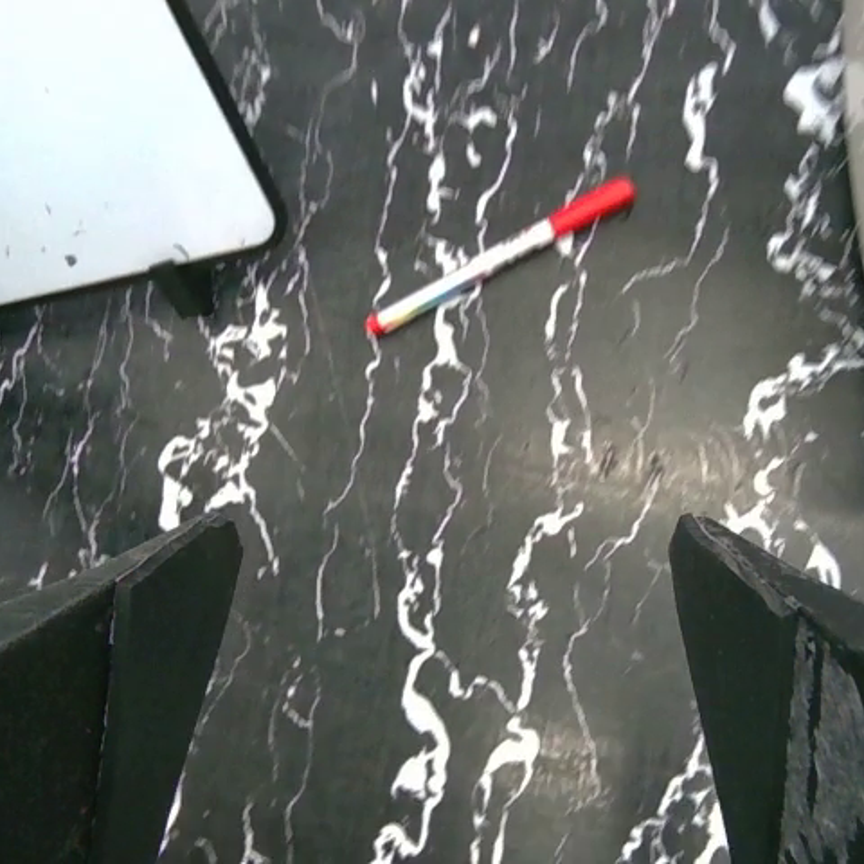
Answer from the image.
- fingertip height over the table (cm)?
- The drop is 20.7 centimeters.
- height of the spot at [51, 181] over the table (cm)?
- Its height is 9.0 centimeters.
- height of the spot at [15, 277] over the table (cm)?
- It's 5.3 centimeters up.
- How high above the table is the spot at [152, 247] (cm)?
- Its height is 4.5 centimeters.
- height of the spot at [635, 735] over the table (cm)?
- Its height is 0.0 centimeters.
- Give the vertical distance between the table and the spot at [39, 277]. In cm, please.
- Its height is 4.9 centimeters.
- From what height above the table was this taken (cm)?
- The camera is at 35.2 centimeters.
